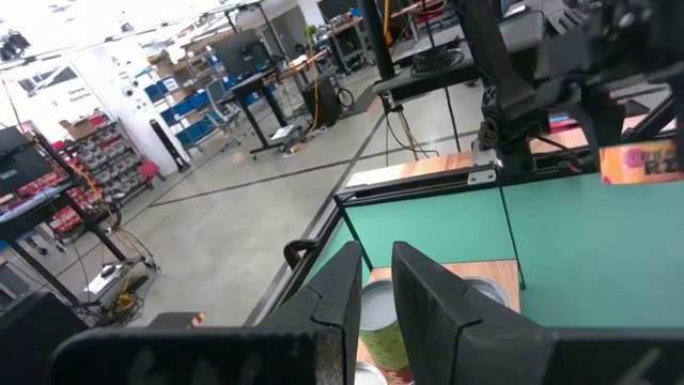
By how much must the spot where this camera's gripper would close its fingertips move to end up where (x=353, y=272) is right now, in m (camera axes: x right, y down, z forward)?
(-0.008, -0.001, -0.028)

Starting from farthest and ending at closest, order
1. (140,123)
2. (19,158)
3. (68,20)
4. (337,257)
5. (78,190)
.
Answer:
(140,123) → (68,20) → (78,190) → (19,158) → (337,257)

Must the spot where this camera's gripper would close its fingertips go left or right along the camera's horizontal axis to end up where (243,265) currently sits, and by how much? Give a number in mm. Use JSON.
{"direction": "left", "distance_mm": 776}

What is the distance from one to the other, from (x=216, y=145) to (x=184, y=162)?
0.565 m

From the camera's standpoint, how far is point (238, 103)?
449.8 cm

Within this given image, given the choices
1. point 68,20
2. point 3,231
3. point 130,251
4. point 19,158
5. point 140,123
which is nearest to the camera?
point 3,231

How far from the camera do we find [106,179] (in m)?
5.068

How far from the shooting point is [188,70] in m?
5.321

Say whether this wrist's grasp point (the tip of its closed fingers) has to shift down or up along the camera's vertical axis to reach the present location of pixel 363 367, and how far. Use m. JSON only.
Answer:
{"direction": "down", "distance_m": 0.109}

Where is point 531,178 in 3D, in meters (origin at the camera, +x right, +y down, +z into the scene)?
(0.317, -0.030, 0.584)

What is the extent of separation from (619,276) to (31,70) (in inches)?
243.14

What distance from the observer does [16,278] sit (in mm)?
2290

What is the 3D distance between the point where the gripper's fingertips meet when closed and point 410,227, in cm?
52.4

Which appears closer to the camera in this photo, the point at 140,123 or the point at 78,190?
the point at 78,190

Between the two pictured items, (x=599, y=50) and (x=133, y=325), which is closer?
(x=599, y=50)

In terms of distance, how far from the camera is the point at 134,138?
5.266 m

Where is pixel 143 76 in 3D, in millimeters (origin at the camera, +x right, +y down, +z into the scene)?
(-3004, -1779, 5122)

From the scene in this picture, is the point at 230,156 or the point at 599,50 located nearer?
the point at 599,50

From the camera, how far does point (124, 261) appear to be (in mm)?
3118

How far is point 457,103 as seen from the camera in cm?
347.2

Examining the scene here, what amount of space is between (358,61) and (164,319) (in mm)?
4891

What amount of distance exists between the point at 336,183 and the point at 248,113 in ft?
7.087

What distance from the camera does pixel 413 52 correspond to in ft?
3.455

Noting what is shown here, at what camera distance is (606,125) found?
0.326 m

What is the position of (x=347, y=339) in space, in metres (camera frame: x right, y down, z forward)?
(0.001, 0.026, 0.064)

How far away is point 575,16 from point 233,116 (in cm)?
590.3

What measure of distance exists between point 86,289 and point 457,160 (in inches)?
127.13
